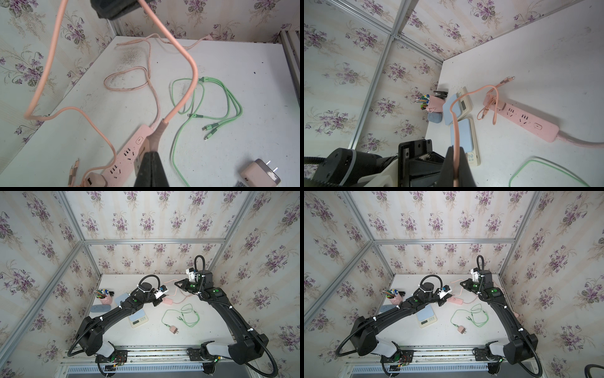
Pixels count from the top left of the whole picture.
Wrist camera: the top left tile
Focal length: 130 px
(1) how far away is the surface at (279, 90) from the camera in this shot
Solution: 352 millimetres
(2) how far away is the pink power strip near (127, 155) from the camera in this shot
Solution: 321 millimetres
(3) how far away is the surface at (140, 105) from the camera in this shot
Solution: 417 millimetres
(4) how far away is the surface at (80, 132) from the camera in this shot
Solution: 407 millimetres
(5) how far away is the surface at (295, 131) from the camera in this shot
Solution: 296 millimetres
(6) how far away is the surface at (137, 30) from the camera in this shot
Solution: 706 millimetres
